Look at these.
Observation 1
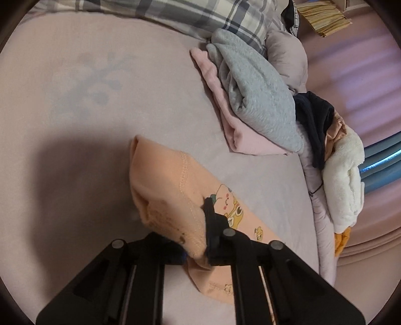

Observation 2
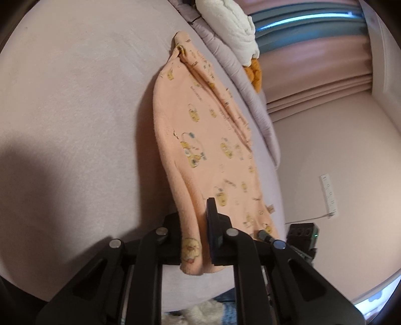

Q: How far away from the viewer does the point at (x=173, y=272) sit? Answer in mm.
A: Somewhere near 96 mm.
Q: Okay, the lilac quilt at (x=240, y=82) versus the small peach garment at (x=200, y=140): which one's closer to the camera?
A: The small peach garment sits closer.
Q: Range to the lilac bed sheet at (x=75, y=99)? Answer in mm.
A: 73 mm.
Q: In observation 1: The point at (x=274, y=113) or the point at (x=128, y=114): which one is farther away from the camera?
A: That would be the point at (x=274, y=113).
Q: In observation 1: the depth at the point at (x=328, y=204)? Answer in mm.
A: It's 375 mm away.
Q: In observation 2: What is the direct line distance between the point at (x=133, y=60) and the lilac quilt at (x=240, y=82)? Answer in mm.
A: Roughly 558 mm in a straight line.
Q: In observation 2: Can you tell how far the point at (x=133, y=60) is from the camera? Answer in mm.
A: Around 129 mm.
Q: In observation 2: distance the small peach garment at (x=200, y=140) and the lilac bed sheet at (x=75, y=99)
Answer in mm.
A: About 144 mm apart.
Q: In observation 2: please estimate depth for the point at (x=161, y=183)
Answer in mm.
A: Its depth is about 118 mm.
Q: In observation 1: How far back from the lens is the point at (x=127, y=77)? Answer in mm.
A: Maybe 138 mm.
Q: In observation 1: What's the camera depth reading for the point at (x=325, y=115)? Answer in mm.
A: The camera is 327 mm from the point at (x=325, y=115).
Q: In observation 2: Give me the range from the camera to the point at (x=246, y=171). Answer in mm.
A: It's roughly 303 mm from the lens.
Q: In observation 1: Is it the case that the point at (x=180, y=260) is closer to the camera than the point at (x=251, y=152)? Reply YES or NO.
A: YES.
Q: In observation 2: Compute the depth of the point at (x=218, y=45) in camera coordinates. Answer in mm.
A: Maybe 469 mm.
